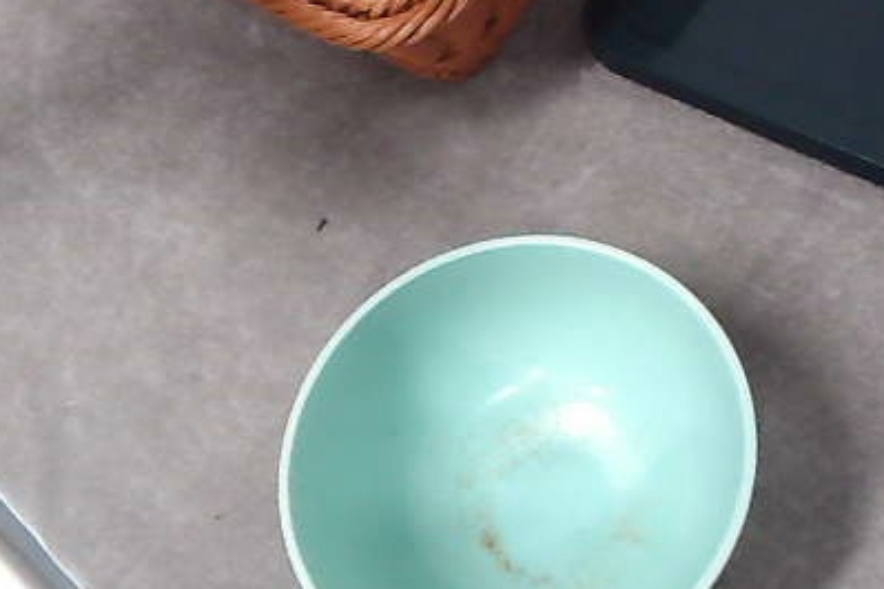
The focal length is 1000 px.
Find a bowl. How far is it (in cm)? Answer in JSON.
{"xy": [519, 452], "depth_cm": 30.2}
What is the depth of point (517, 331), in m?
0.294
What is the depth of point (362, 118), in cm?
37.1
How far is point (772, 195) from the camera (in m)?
0.303
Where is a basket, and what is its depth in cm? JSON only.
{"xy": [435, 9], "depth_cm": 29.7}
